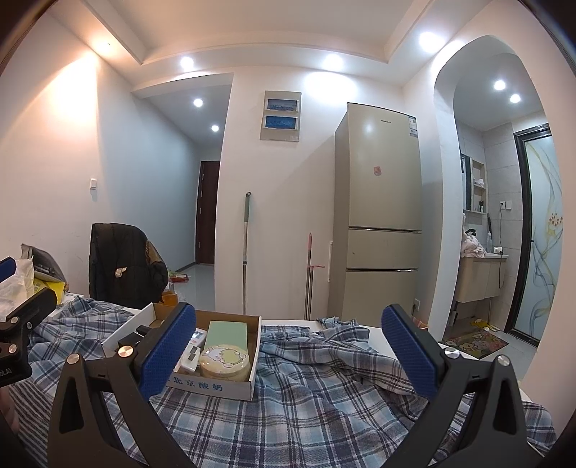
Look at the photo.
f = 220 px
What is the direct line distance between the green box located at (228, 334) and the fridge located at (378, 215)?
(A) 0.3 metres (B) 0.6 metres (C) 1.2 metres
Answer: C
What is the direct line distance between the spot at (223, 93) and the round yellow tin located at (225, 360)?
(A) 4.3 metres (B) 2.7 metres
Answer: B
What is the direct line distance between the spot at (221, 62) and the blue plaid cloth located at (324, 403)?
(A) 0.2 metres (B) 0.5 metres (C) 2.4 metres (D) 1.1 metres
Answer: C
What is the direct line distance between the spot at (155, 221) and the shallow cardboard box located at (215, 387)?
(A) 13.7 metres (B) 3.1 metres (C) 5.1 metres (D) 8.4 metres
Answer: B
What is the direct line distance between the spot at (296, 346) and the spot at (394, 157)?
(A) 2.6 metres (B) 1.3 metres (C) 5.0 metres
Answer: B
